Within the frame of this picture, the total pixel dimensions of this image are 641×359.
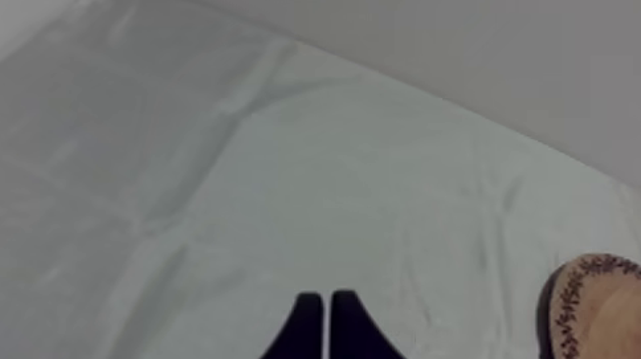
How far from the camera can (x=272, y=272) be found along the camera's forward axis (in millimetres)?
343

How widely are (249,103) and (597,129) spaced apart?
422 millimetres

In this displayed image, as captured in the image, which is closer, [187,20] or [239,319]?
[239,319]

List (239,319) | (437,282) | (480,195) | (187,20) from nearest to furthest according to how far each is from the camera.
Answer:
(239,319)
(437,282)
(480,195)
(187,20)

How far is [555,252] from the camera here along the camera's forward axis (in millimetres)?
446

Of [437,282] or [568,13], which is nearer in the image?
[437,282]

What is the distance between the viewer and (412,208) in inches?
16.92

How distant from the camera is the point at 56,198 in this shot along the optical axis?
0.335 metres

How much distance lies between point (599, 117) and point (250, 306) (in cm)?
48.2

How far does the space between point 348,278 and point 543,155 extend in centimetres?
34.0

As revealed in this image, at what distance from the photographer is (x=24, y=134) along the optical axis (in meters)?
0.368

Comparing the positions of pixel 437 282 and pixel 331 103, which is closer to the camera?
pixel 437 282

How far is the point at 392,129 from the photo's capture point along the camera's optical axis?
1.674 feet

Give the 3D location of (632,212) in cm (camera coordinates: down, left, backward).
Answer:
(4.1, -38.6, -54.9)

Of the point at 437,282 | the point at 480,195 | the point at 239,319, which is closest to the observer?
the point at 239,319

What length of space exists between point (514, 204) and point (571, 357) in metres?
0.178

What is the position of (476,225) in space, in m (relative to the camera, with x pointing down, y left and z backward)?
(0.041, -0.138, -0.440)

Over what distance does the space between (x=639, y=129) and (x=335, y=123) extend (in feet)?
1.289

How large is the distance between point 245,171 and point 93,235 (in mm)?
134

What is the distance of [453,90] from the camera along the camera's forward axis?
587 millimetres

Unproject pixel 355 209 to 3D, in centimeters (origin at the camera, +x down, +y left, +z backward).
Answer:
(2.4, -2.8, -41.0)

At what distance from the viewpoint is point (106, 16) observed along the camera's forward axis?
0.525m

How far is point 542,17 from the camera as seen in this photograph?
1.663 ft
